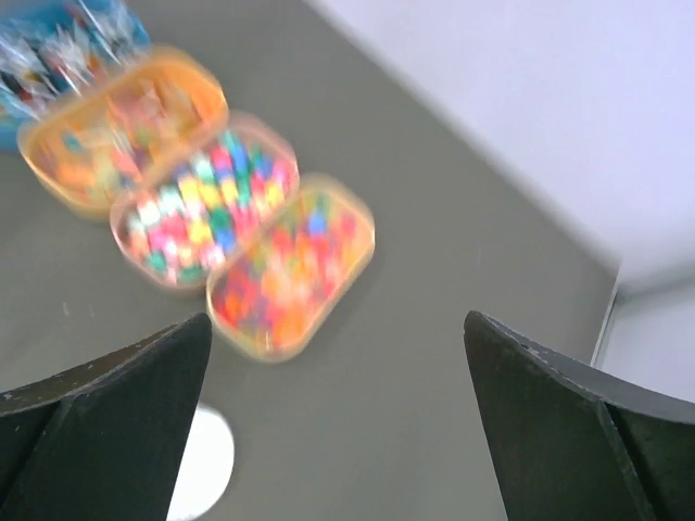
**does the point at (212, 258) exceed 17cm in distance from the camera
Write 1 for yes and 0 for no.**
1

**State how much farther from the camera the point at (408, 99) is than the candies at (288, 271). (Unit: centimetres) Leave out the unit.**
17.7

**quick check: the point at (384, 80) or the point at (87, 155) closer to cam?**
point at (87, 155)

